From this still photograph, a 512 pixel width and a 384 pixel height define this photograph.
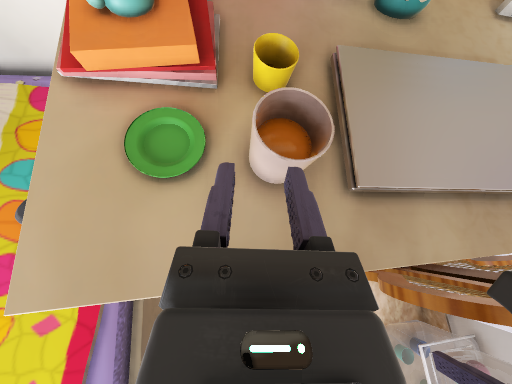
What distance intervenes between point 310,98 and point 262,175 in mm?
102

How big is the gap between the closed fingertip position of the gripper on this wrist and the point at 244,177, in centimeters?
12.7

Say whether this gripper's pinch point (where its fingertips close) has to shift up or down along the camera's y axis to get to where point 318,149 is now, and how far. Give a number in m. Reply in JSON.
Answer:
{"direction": "up", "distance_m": 0.035}

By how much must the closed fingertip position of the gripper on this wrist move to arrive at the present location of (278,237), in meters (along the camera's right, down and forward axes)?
(0.026, 0.071, 0.112)

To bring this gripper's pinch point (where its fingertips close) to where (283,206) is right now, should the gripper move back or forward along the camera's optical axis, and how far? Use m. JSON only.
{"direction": "forward", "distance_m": 0.122}

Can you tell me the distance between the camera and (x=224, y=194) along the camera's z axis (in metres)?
0.101

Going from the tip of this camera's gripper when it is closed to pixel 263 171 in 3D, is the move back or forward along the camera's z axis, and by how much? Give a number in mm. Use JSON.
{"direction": "forward", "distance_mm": 98}

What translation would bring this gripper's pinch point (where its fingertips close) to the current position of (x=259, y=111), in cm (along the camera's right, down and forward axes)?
(0.1, -7.2, 6.8)

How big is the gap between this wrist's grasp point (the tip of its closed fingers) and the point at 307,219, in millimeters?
50

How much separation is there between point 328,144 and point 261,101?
79mm

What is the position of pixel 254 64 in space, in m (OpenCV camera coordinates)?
(-0.002, -0.181, 0.266)

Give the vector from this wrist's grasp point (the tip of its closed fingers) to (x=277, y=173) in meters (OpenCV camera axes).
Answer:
(0.021, -0.009, 0.085)

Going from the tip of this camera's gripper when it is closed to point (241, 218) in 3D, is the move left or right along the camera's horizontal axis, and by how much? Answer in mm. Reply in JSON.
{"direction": "left", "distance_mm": 22}

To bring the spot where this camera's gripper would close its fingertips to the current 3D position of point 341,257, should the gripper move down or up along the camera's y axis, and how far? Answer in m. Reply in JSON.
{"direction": "down", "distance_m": 0.037}

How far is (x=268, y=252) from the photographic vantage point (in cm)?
6.9

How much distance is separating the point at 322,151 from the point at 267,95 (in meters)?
0.079

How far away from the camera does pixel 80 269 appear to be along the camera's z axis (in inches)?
8.12

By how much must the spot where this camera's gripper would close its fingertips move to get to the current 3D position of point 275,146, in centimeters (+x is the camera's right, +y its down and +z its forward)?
(2.1, -4.3, 9.8)

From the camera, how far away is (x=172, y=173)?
9.22 inches

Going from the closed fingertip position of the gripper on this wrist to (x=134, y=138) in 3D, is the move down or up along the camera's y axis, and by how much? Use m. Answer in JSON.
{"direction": "up", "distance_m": 0.056}
